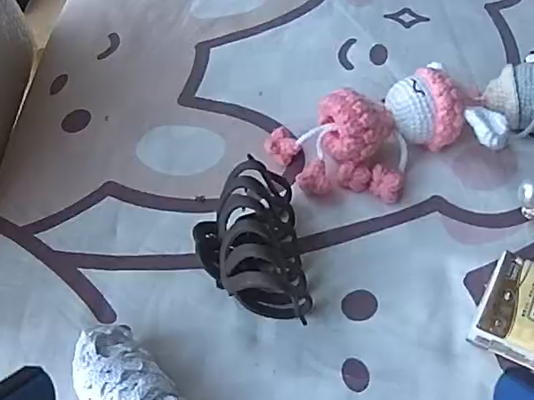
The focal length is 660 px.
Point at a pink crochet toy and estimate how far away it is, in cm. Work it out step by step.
Position in the image: (425, 109)
Endpoints: (296, 181), (465, 96)
Span in pixels = sqrt((465 - 296)^2 + (181 - 96)^2) = 189 px
True span ≈ 12.2 cm
Depth = focal length * true span / span in pixels = 660 * 12.2 / 189 = 42.6 cm
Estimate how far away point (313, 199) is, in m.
0.420
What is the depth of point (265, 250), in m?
0.337
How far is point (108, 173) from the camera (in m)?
0.449
